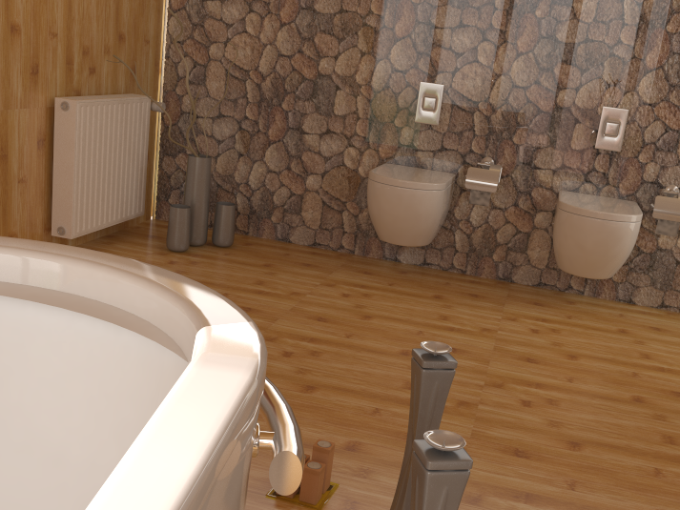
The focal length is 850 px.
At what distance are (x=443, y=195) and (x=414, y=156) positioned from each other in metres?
0.44

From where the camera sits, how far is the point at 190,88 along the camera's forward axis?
4.52 m

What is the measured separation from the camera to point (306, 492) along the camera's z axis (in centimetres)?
200

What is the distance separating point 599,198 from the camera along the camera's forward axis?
400 cm

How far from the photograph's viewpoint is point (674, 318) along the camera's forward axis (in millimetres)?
4021

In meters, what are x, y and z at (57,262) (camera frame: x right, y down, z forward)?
(-0.44, 0.01, 1.32)

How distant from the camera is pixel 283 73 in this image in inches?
172

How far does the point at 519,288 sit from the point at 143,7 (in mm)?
2339

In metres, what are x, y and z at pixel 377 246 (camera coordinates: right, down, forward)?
(0.20, -0.04, 4.43)

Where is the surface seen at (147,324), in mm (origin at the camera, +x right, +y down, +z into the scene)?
(-279, 101, 1227)

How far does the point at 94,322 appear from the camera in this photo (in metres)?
1.30

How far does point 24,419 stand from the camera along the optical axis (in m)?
1.35

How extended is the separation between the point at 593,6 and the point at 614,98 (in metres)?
0.43

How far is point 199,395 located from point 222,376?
0.14 feet

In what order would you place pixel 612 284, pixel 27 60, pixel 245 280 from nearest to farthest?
pixel 27 60, pixel 245 280, pixel 612 284

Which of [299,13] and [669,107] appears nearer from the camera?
[669,107]

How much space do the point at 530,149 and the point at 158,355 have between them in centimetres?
323

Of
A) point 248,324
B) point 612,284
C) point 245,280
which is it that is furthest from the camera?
point 612,284

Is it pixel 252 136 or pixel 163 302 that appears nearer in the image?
pixel 163 302

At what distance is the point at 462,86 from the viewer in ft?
13.7

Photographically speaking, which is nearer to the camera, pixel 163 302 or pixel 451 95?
pixel 163 302

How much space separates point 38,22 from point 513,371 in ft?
7.62

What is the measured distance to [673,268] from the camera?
4.08 metres
